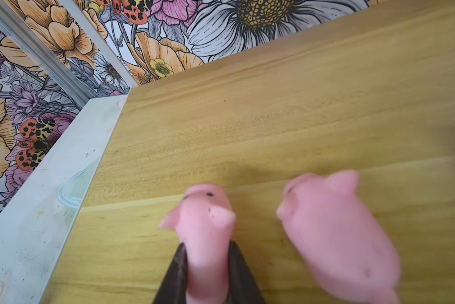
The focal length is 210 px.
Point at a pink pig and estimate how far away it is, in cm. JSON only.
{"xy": [344, 246], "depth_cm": 6.8}
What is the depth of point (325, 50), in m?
0.163
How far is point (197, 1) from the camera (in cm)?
37.6
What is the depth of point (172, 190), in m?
0.141
